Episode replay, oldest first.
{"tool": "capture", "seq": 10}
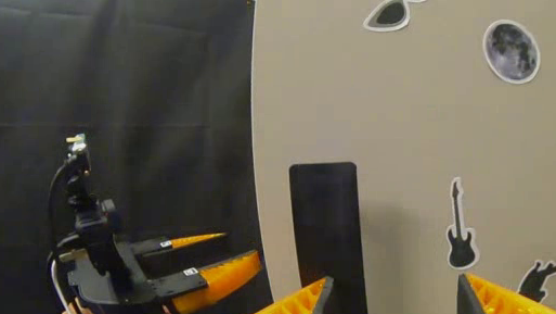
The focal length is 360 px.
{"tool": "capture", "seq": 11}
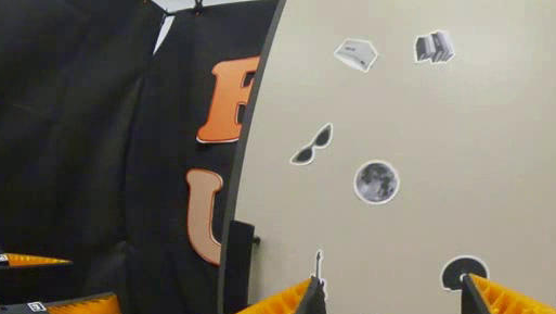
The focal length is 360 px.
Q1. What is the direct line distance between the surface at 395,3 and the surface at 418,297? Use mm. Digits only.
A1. 360

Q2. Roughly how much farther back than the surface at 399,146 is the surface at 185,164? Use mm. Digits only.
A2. 562

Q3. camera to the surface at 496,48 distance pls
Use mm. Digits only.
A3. 288

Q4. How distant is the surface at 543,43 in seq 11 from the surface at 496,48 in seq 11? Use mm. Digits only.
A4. 55

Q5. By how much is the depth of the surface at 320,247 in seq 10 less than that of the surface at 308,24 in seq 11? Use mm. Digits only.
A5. 245

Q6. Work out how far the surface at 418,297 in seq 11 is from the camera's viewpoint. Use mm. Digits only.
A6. 278

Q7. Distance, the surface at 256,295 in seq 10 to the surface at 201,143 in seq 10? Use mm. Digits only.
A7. 512

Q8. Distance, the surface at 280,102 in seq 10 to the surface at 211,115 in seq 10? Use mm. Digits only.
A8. 857

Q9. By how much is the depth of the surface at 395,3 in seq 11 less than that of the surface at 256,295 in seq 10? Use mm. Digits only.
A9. 534

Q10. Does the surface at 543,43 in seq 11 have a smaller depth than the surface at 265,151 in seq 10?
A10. no

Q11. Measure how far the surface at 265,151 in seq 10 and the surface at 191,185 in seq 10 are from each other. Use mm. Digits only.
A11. 890

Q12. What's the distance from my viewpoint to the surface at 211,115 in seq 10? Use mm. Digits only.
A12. 1018

